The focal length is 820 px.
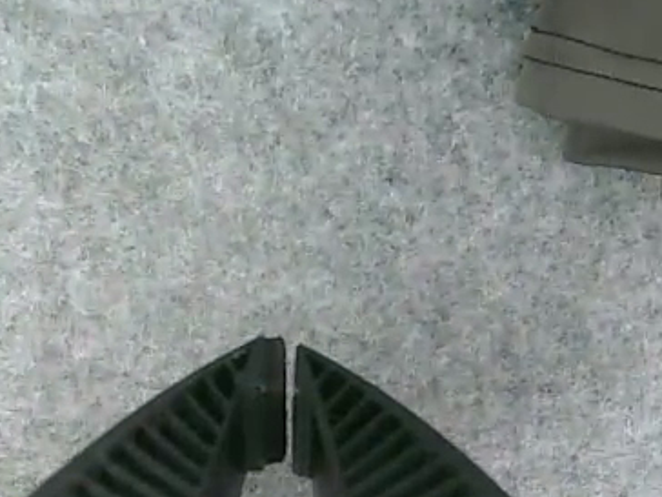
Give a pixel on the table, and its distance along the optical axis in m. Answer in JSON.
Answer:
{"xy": [20, 66], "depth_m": 0.220}

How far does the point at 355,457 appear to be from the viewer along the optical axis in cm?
10.8

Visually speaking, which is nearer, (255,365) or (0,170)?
(255,365)

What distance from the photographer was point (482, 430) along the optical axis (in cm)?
25.6

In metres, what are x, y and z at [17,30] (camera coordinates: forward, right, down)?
(0.217, -0.083, -0.058)

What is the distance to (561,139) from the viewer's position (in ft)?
0.73

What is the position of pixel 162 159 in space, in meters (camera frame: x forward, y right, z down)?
(0.228, -0.047, -0.025)

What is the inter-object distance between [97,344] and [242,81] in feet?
0.30

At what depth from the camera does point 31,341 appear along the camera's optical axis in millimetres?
248

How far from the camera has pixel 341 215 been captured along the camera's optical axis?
0.23 m

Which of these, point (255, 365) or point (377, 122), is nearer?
point (255, 365)

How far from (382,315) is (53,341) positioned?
0.323ft

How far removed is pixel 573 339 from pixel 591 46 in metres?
0.09

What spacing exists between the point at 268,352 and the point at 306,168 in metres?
0.10

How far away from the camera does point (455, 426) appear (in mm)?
256

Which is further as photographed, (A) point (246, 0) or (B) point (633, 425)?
(B) point (633, 425)

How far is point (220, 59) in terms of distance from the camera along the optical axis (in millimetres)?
219

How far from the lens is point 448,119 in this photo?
0.22 meters
